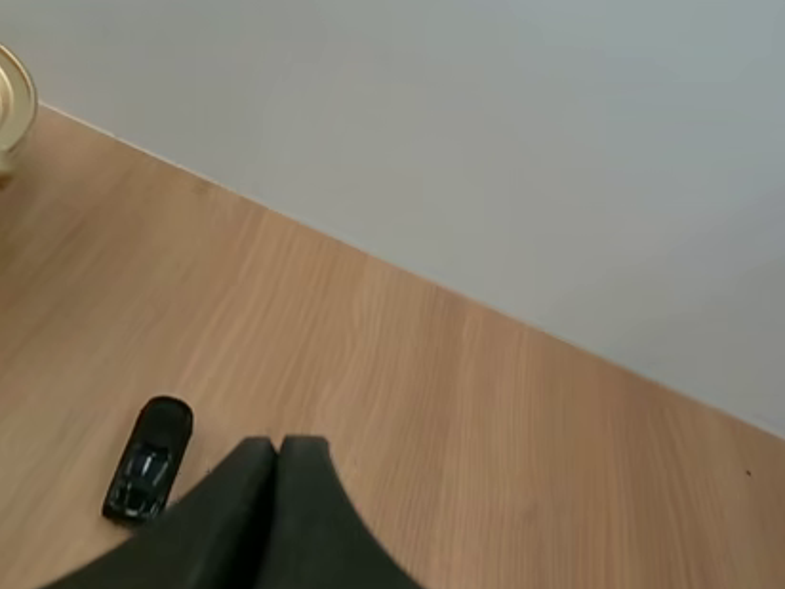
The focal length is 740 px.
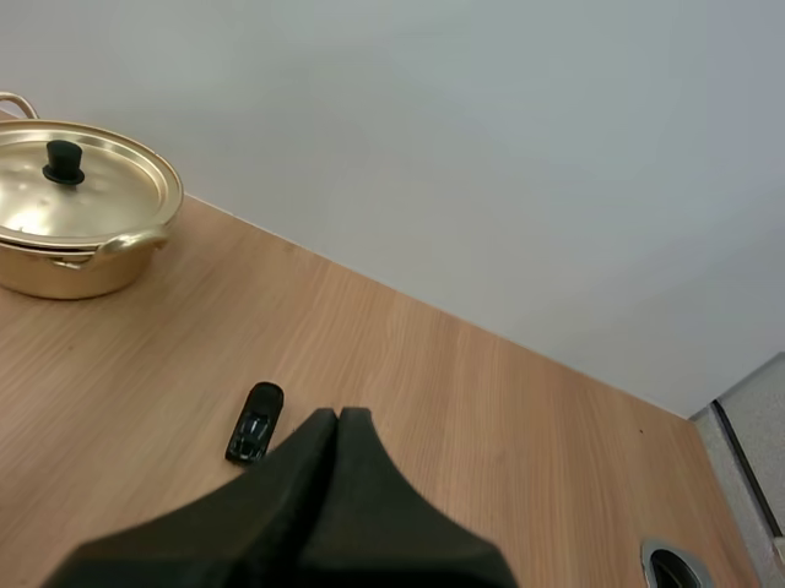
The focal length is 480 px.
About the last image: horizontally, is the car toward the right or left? left
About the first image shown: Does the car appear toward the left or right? left
